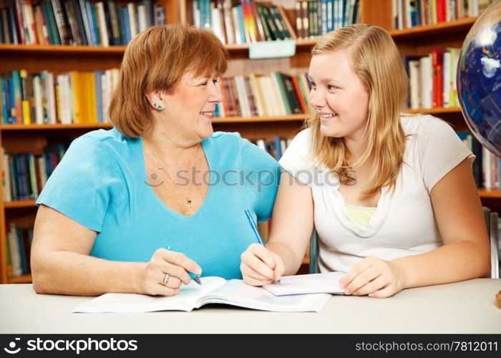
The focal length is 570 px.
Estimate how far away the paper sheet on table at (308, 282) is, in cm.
121.5
